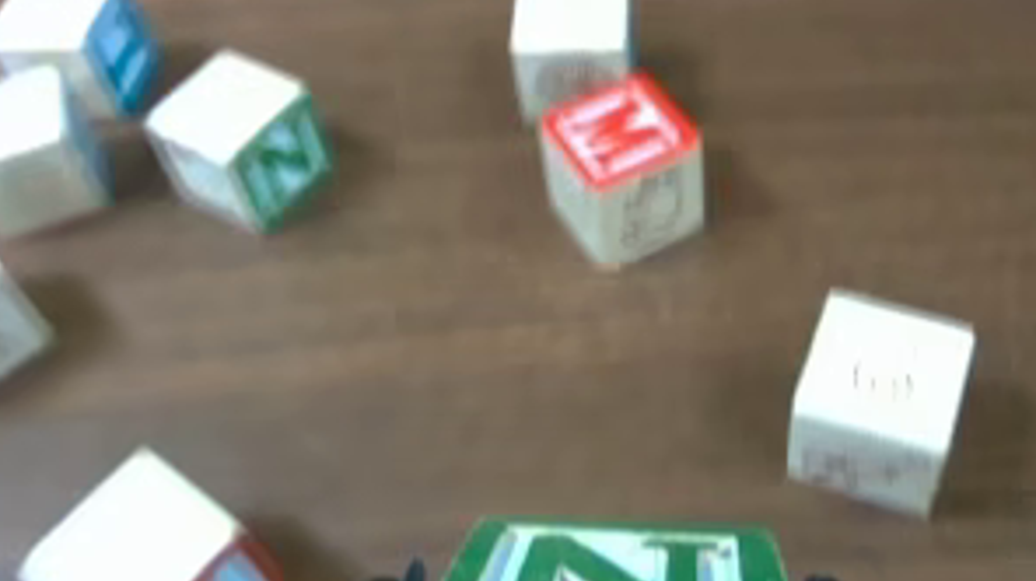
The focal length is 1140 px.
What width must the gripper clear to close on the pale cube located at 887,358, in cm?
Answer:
3.1 cm
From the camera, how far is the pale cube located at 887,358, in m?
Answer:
0.229 m
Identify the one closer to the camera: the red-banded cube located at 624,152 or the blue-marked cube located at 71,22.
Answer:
the red-banded cube
